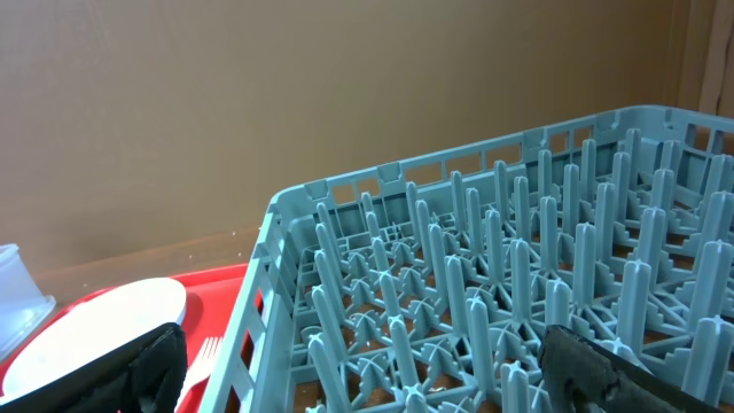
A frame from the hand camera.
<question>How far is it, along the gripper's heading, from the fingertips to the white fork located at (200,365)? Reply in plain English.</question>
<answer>7.3 inches.</answer>
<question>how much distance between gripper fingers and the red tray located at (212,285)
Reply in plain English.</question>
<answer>Something like 17.7 inches.</answer>
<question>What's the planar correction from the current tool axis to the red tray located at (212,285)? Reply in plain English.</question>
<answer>Shift 8.0 inches left and 9.0 inches down.</answer>
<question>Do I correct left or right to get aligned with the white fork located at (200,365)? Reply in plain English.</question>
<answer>My answer: left.</answer>
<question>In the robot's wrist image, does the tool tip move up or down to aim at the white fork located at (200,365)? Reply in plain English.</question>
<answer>Move the hand down.</answer>
